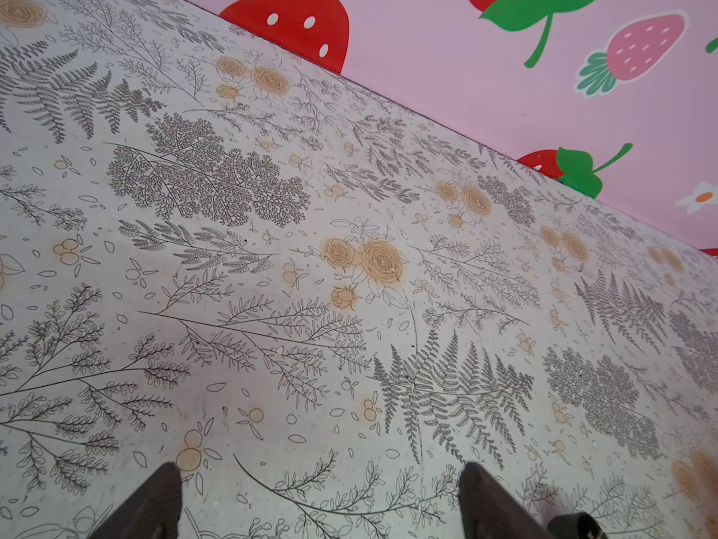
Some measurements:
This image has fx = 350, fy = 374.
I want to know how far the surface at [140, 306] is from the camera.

Approximately 204 millimetres

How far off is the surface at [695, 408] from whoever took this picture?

Approximately 404 millimetres

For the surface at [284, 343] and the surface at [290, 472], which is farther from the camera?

The surface at [284, 343]

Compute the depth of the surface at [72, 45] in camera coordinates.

Approximately 277 millimetres

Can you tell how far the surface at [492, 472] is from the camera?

Approximately 258 millimetres

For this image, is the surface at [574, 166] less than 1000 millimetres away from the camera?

Yes

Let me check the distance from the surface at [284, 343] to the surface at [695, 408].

Approximately 452 millimetres

